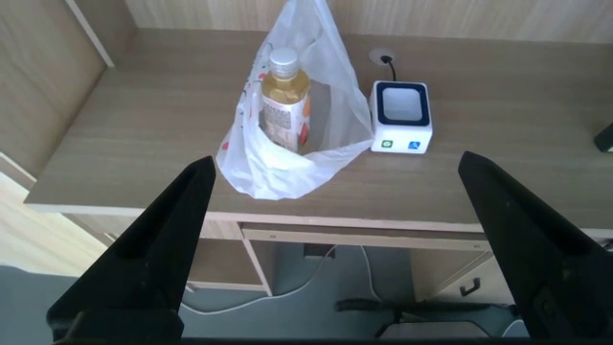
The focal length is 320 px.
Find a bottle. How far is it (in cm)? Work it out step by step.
Pixel: (285, 84)
Edges: (262, 99), (309, 100)
Size in the image = sqrt((309 - 262)^2 + (100 - 99)^2) = 47 px
Real size ≈ 6.3 cm
Depth = focal length * real size / size in the image = 320 * 6.3 / 47 = 42.9 cm
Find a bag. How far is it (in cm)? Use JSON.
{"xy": [273, 173], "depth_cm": 41.4}
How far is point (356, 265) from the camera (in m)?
1.117
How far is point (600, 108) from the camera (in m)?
0.579
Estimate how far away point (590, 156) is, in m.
0.517
